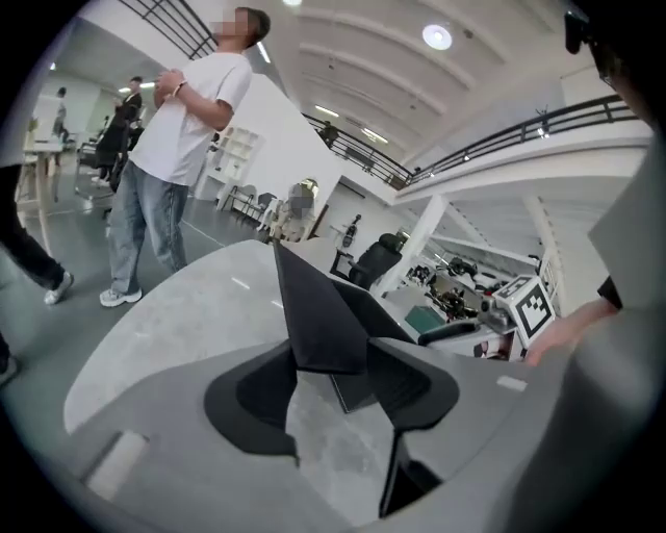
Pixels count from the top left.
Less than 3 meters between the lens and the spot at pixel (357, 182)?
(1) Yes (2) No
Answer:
(2) No
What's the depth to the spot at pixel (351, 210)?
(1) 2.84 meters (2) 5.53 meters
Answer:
(2) 5.53 meters
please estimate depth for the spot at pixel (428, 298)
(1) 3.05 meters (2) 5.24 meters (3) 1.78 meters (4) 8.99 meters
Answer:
(3) 1.78 meters
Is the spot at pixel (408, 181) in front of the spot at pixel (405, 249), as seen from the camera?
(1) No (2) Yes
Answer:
(1) No
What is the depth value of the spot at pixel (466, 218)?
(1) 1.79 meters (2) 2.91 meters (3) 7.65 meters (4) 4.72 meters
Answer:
(2) 2.91 meters
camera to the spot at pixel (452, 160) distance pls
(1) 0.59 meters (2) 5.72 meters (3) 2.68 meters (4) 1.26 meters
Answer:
(3) 2.68 meters
